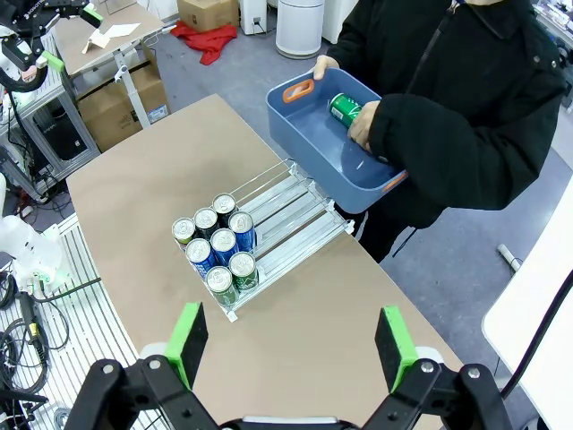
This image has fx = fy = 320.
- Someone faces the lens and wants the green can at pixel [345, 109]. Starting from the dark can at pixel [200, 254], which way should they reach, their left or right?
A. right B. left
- B
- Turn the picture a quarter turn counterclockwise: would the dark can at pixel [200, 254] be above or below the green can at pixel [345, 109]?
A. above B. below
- B
